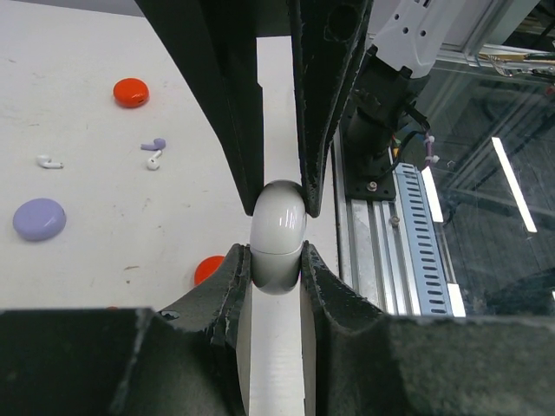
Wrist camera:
Relative to the camera, the spot at pixel (215,214) sits at a depth of 419 millimetres.
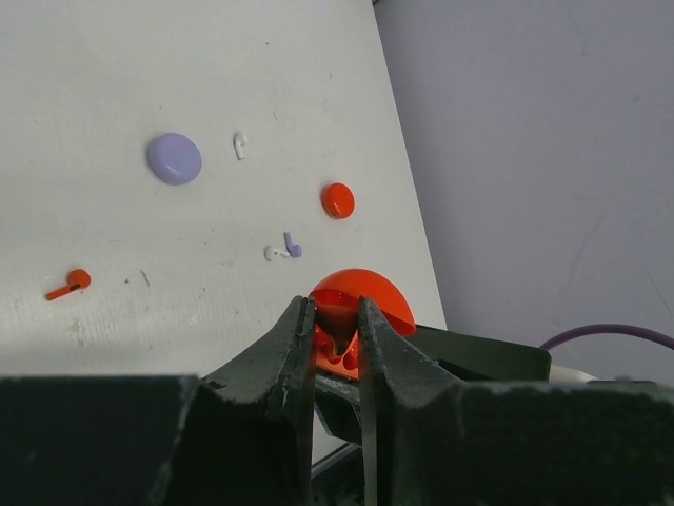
Relative to the camera, the spot at pixel (332,130) sits at a depth of 593 millimetres.
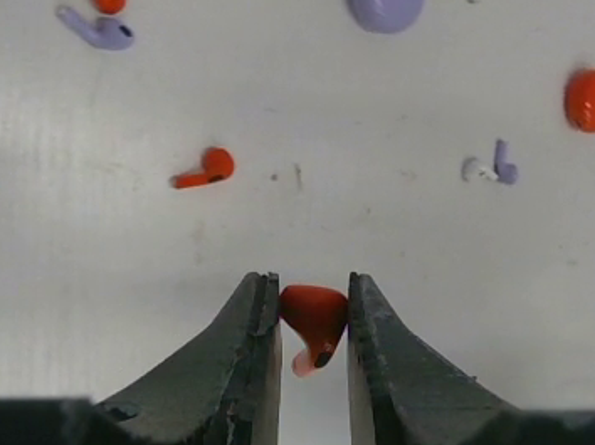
Relative to the camera, the spot at pixel (184,331) sits at a depth of 346 millimetres.
